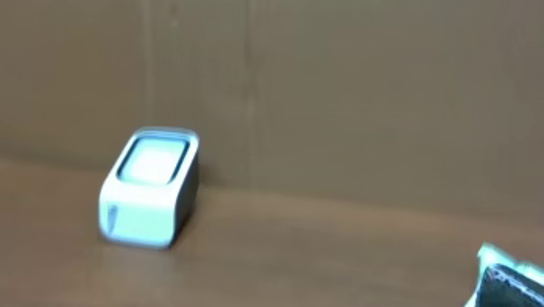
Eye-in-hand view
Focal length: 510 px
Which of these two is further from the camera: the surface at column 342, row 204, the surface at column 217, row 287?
My answer is the surface at column 342, row 204.
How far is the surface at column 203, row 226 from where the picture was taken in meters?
About 0.597 m from the camera.
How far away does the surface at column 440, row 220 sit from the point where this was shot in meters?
Estimated at 0.628 m.
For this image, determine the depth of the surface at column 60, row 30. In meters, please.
About 0.671 m.
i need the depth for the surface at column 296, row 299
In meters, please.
Looks like 0.488 m.
